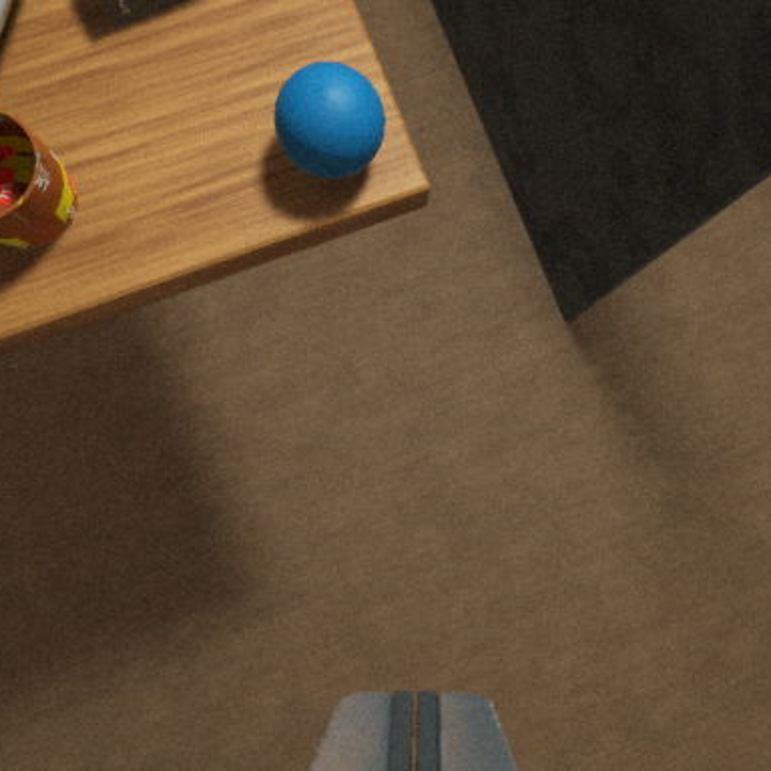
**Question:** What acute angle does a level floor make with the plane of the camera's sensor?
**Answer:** 7°

